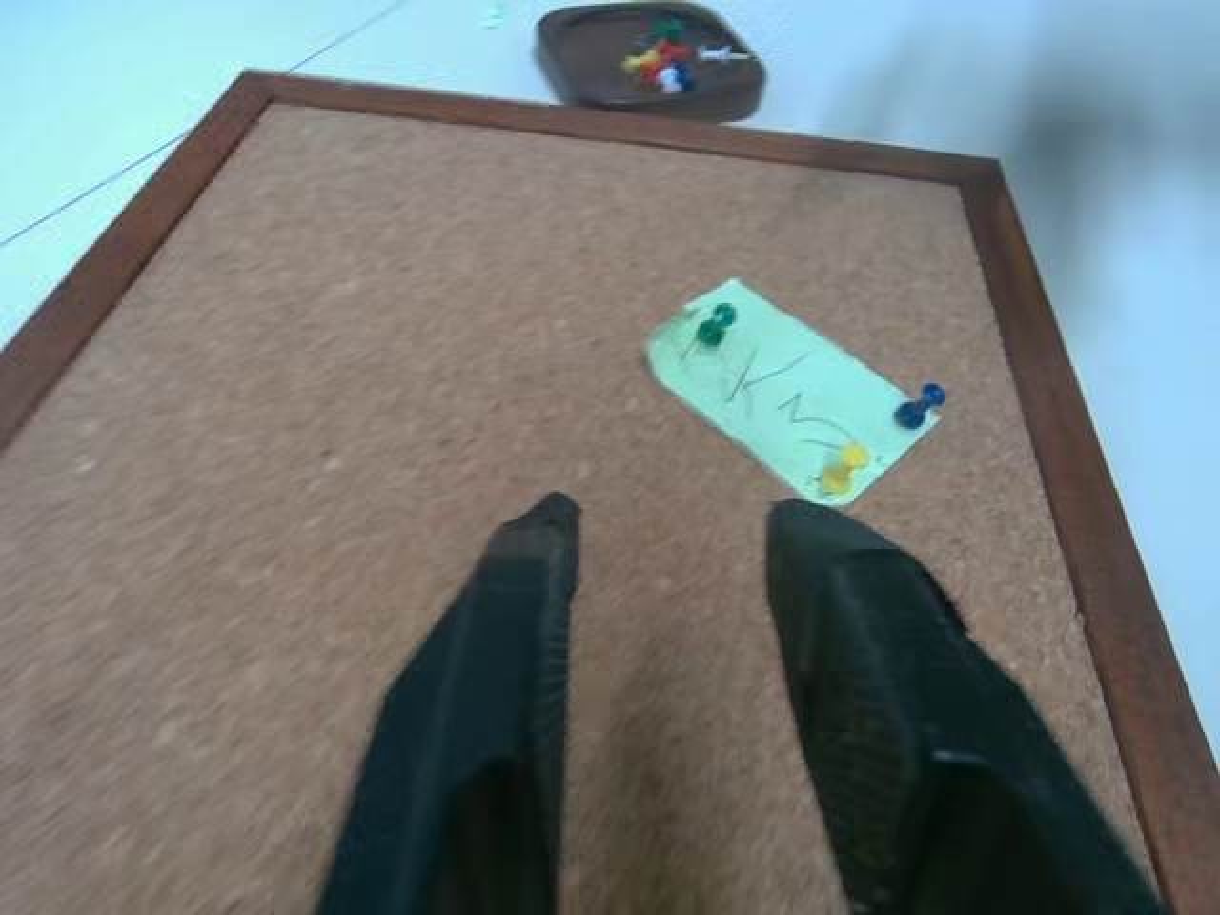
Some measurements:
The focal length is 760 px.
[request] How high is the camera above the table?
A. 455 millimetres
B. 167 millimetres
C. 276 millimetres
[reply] B
